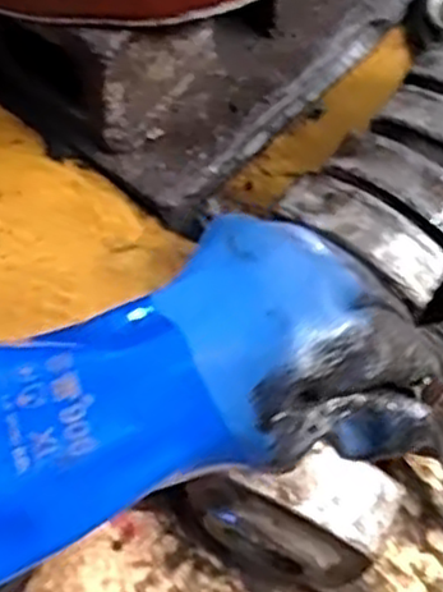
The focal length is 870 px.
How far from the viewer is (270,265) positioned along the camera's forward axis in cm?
34.0

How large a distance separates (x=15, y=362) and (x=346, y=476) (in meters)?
0.399

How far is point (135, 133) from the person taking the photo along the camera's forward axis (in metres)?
0.922

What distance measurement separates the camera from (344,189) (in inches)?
30.29

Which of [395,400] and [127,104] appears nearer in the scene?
[395,400]

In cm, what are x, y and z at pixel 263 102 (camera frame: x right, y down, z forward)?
(4.8, -22.0, 97.0)

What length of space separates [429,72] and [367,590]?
0.480 metres

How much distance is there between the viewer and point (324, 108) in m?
1.002

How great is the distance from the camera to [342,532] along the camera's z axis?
2.114ft

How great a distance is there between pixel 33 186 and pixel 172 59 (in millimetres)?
210

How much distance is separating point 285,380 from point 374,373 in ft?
0.122

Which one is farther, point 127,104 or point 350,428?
point 127,104

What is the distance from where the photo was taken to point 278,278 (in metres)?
0.333

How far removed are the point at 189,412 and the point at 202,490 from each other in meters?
0.396

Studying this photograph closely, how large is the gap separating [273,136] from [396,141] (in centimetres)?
20.0

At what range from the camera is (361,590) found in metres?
0.793

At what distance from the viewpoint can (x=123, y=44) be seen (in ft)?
2.656

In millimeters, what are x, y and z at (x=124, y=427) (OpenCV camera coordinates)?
(-34, 45, 317)

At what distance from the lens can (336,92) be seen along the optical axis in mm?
1015

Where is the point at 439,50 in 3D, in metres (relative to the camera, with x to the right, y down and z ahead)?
(0.223, -0.250, 0.857)
